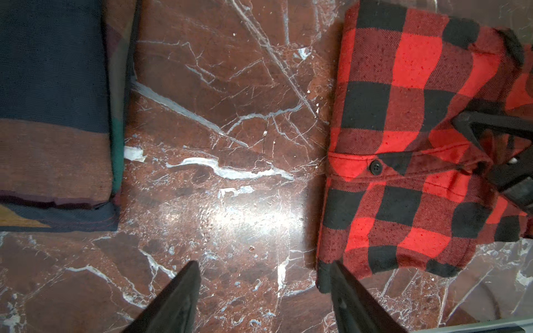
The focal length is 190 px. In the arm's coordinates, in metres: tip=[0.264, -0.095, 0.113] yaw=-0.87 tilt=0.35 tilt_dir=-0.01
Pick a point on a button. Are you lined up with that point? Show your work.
Button: pixel (375, 167)
Where the gripper would land: (240, 196)
Offset right in the image ≈ 0.127 m
Offset up in the image ≈ 0.030 m
Image right, in the arm's axes = (cos(yaw), sin(yaw)) = (cos(-0.87), sin(-0.87)) = (0.645, -0.764)
Image up, in the arm's axes = (-sin(yaw), cos(yaw)) = (0.764, 0.645)
Move = offset right × image right + offset up × image up = 0.127 × (0.645, -0.764) + 0.030 × (0.764, 0.645) = (0.105, -0.078) m
Target = tip + move = (0.264, -0.095) + (0.105, -0.078) = (0.369, -0.173) m
Distance to move = √(0.105² + (-0.078)²) = 0.131 m
Lined up (within 0.02 m)? 0.131 ≥ 0.02, so no
